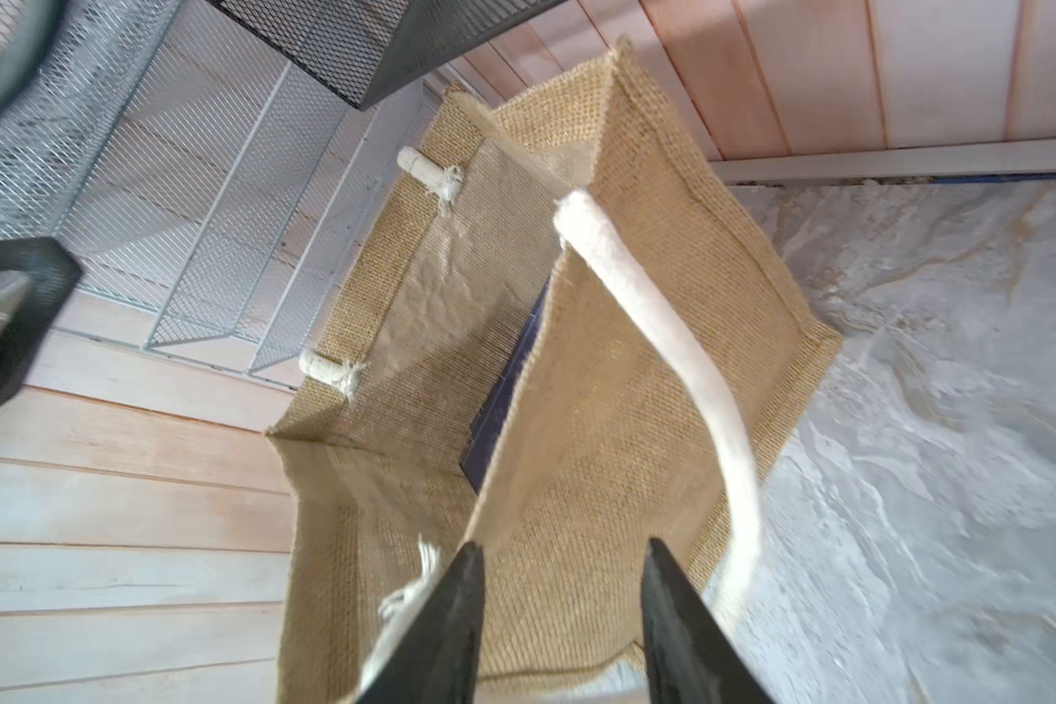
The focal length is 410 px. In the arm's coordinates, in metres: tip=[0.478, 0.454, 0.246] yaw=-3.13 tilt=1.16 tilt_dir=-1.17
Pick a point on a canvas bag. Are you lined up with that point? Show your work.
Canvas bag: pixel (604, 475)
Where the gripper would land, going straight down: (829, 589)
Offset right in the picture ~ -0.052 m
Offset up in the picture ~ 0.043 m
Picture right, in the arm's axes = (cos(yaw), sin(yaw)) = (cos(-3.13), sin(-3.13)) = (-1.000, -0.012)
Picture up, in the arm's axes = (-sin(yaw), cos(yaw)) = (0.012, -1.000)
Move = offset right * picture right + offset up * picture up = -0.052 * (-1.000, -0.012) + 0.043 * (0.012, -1.000) = (0.053, -0.042) m
Goal = tip + move = (0.478, 0.454) + (0.053, -0.042) = (0.531, 0.412) m
Length of the move = sqrt(0.053**2 + (-0.042)**2) = 0.068 m
Lined up (within 0.02 m)? 0.068 >= 0.02, so no
